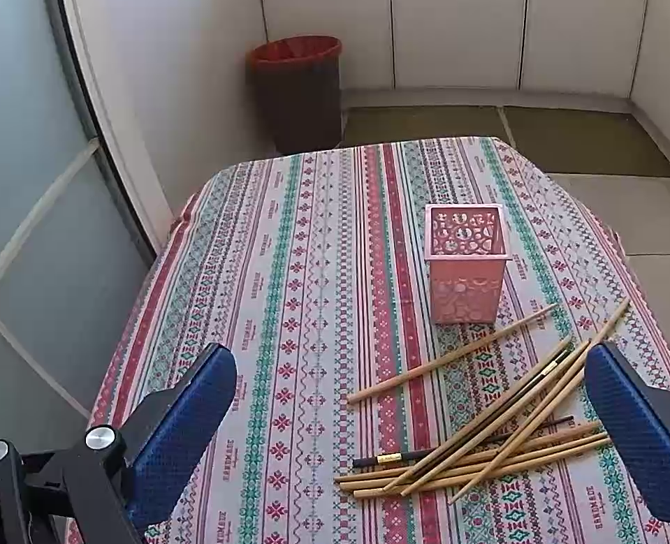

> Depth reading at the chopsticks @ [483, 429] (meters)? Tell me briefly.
Somewhere near 0.341 meters.
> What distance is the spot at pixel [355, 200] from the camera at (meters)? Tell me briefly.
It's 0.601 meters away.
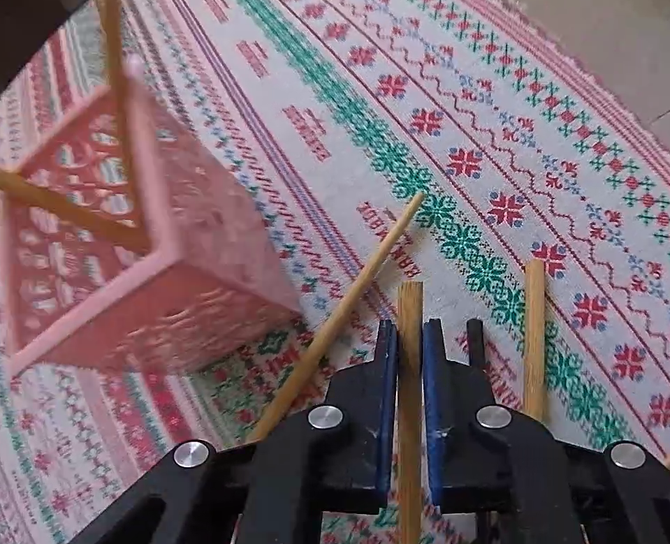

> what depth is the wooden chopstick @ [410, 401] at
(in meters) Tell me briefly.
About 0.125 meters.
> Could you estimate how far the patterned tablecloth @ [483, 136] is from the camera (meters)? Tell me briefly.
Around 0.185 meters.
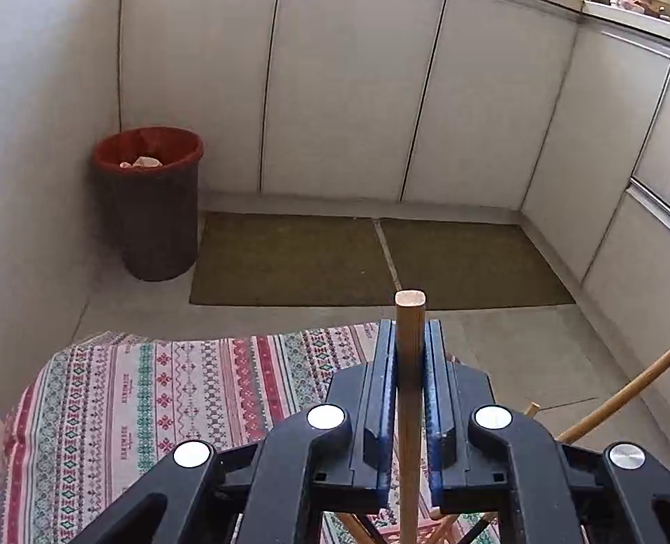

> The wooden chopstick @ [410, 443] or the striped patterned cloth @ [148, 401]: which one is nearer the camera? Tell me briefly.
It's the wooden chopstick.
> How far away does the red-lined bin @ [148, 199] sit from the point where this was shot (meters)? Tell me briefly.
Close to 0.843 meters.
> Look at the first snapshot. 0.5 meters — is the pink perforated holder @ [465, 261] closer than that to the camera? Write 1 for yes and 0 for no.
1
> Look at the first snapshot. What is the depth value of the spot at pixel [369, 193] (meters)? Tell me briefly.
I'd say 0.604 meters.
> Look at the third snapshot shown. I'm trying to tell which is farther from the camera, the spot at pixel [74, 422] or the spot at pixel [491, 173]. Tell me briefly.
The spot at pixel [491, 173] is the more distant one.
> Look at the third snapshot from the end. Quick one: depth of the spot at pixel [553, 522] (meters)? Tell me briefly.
0.275 meters, roughly.
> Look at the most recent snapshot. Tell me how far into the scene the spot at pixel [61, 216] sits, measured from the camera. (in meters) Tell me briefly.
0.738 meters, roughly.
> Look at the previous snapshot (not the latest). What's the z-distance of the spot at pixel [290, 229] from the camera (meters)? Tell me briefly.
Maybe 0.202 meters.
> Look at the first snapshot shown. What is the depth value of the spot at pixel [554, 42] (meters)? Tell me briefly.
It's roughly 1.055 meters from the lens.
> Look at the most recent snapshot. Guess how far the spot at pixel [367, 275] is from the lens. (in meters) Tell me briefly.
That's 1.092 meters.
